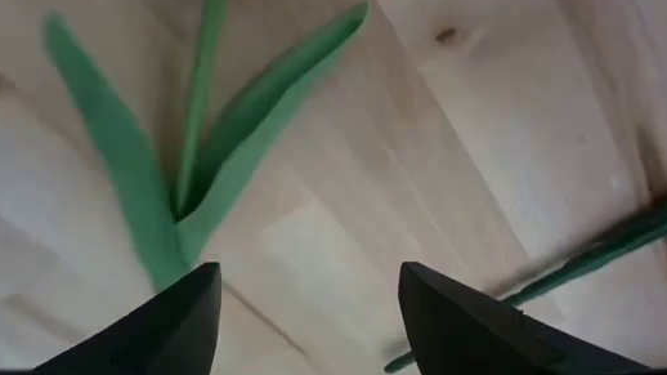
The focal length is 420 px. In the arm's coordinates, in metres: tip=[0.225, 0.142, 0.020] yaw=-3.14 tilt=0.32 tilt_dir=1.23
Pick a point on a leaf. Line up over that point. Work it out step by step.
Leaf: at (121, 141)
Going straight down, the gripper lands at: (325, 200)
Offset right in the picture: about -0.063 m
Offset up in the picture: about 0.021 m
Picture right, in the arm's axes = (cos(yaw), sin(yaw)) = (cos(-3.14), sin(-3.14)) = (-1.000, -0.002)
Picture up, in the arm's axes = (-sin(yaw), cos(yaw)) = (0.002, -1.000)
Move = offset right * picture right + offset up * picture up = -0.063 * (-1.000, -0.002) + 0.021 * (0.002, -1.000) = (0.063, -0.021) m
Goal = tip + move = (0.225, 0.142) + (0.063, -0.021) = (0.288, 0.121) m
Length of the move = sqrt(0.063^2 + (-0.021)^2) = 0.066 m
Already lined up (within 0.02 m)? 0.066 >= 0.02, so no
